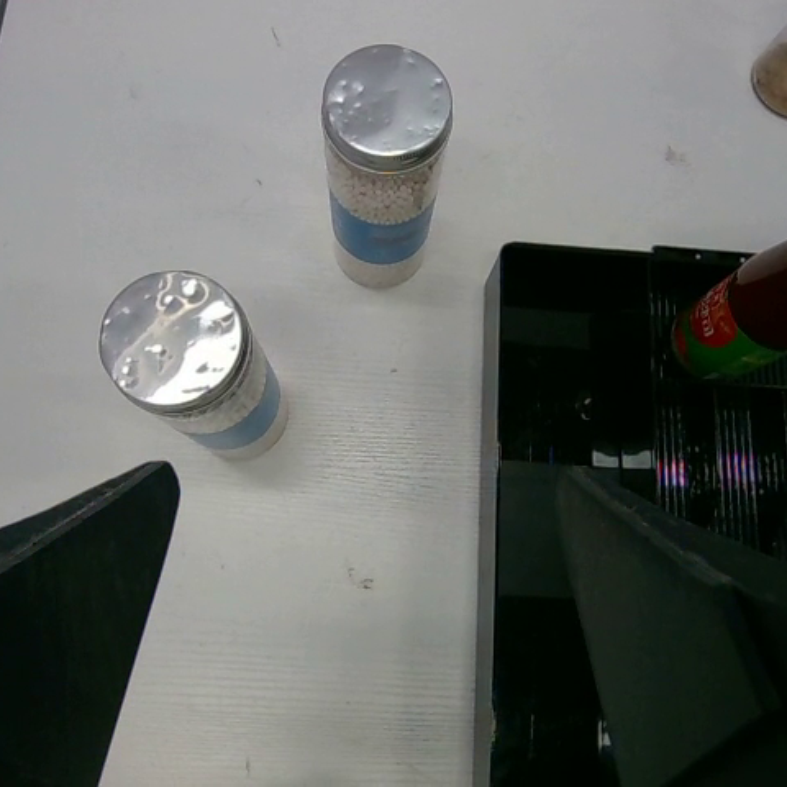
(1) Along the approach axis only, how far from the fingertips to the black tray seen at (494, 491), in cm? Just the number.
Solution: 10.0
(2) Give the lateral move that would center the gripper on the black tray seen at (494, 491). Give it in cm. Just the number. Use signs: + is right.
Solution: 6.0
